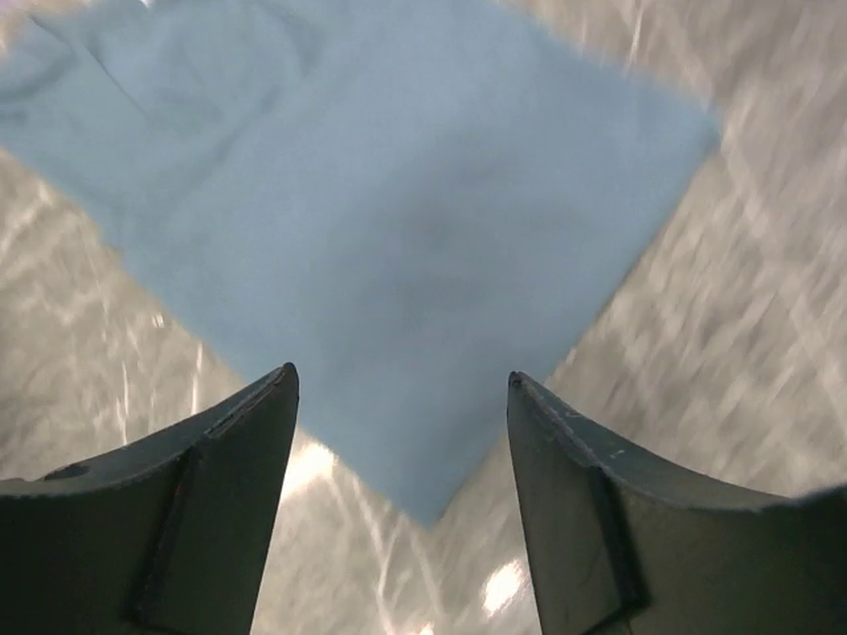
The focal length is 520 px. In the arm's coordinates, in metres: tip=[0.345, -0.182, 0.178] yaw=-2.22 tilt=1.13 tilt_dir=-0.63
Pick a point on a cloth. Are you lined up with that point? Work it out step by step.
Cloth: at (395, 197)
Going straight down, the gripper lands at: (424, 417)
Gap right in the picture ≈ -0.020 m
Gap up in the picture ≈ 0.137 m
Picture right, in the arm's axes = (cos(yaw), sin(yaw)) = (cos(-2.22), sin(-2.22)) = (-0.605, -0.797)
Picture up, in the arm's axes = (-sin(yaw), cos(yaw)) = (0.797, -0.605)
Move = gap right × picture right + gap up × picture up = -0.020 × (-0.605, -0.797) + 0.137 × (0.797, -0.605) = (0.121, -0.067) m
Target = tip + move = (0.345, -0.182) + (0.121, -0.067) = (0.466, -0.249) m
Distance to move = √(0.121² + (-0.067)²) = 0.138 m
Lined up (within 0.02 m)? 0.138 ≥ 0.02, so no
